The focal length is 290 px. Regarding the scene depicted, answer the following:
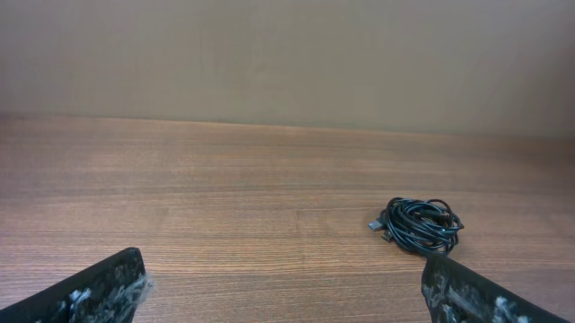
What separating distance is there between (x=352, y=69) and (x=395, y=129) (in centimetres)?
18.1

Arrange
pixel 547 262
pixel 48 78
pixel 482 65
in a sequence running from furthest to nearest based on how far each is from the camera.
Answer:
pixel 482 65
pixel 48 78
pixel 547 262

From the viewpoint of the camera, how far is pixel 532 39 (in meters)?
0.596

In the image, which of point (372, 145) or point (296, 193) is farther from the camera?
point (372, 145)

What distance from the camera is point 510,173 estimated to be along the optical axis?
1.781 ft

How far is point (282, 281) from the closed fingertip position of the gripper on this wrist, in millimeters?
213

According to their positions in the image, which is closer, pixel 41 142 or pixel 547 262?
pixel 547 262

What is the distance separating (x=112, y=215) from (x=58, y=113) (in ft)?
1.215

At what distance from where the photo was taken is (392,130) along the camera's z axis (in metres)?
0.674

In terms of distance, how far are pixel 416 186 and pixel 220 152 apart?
12.96 inches

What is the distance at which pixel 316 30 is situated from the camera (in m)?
0.552

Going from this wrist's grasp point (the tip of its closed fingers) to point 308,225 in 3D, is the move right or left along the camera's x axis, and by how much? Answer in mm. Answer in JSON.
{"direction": "right", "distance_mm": 27}

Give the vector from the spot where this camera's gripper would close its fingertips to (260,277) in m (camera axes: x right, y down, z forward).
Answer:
(-0.027, 0.082, 0.196)

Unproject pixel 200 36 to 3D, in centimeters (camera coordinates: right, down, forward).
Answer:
(-16.2, -23.5, 53.9)

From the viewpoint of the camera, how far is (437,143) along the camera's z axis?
0.629 metres

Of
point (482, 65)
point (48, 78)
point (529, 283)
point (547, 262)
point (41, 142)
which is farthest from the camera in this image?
point (482, 65)

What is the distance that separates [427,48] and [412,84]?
0.075 meters

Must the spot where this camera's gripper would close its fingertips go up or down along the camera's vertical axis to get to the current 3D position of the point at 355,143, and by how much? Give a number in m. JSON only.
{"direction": "up", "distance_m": 0.072}

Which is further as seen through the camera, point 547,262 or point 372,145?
point 372,145

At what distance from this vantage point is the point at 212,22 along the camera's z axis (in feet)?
1.738

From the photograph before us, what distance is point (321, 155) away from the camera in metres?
0.528

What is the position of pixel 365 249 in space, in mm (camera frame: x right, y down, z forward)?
(90, 102, 338)

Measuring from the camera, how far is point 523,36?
0.593 metres

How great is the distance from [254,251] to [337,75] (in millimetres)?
417

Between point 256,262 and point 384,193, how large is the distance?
0.769 ft

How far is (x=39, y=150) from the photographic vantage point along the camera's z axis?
1.476ft

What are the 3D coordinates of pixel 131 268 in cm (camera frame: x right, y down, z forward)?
(-4.7, 3.2, 8.7)
